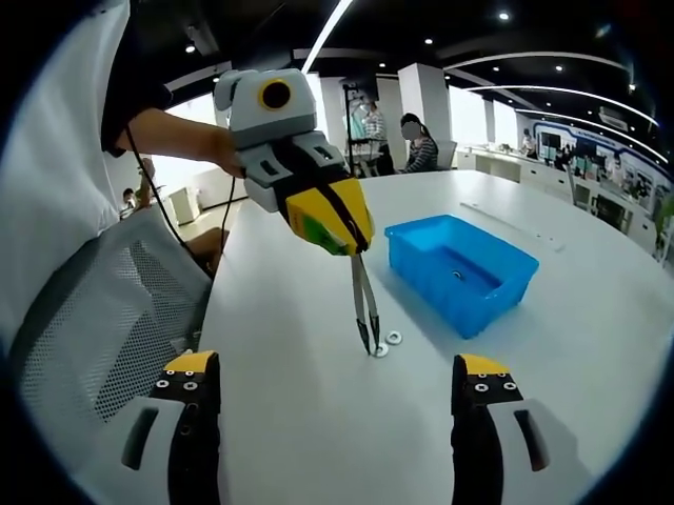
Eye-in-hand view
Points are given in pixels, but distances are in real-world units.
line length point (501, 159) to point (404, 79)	263.3cm
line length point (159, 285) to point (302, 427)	23.9cm
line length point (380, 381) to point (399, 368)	2.0cm
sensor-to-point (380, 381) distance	15.3cm
